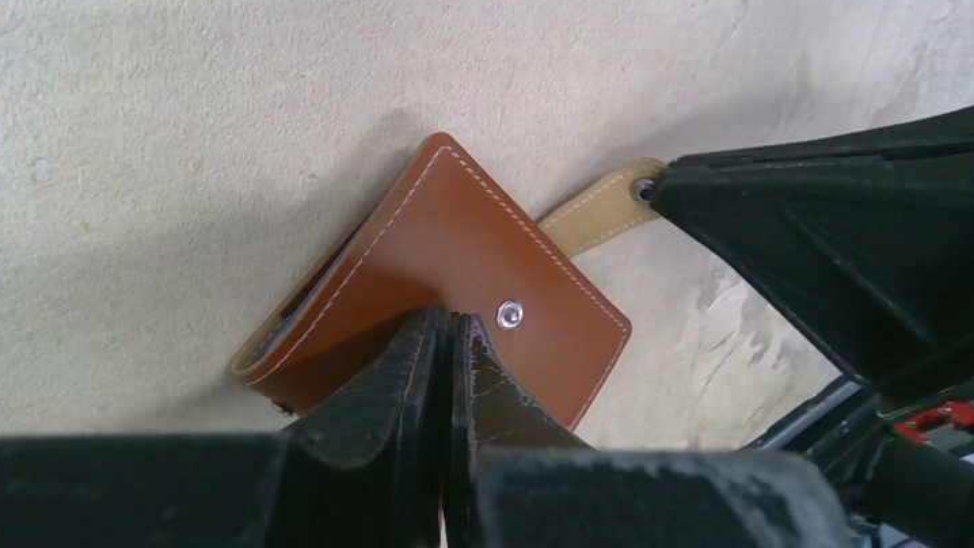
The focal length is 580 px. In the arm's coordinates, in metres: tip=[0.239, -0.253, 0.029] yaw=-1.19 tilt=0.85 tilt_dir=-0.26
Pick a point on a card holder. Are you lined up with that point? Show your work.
Card holder: at (448, 248)
Where the gripper would land if lowered straight down: (407, 300)
Error right in the image ≈ 0.003 m
Error up in the image ≈ 0.018 m
Image right, in the arm's axes = (cos(yaw), sin(yaw)) = (cos(-1.19), sin(-1.19)) = (0.372, -0.928)
Image up, in the arm's axes = (-sin(yaw), cos(yaw)) = (0.928, 0.372)
Move = error right × image right + error up × image up = 0.003 × (0.372, -0.928) + 0.018 × (0.928, 0.372) = (0.018, 0.004) m
Goal = tip + move = (0.239, -0.253) + (0.018, 0.004) = (0.257, -0.249) m
Length of the move = √(0.018² + 0.004²) = 0.018 m
Lined up (within 0.02 m)? 0.018 < 0.02, so yes
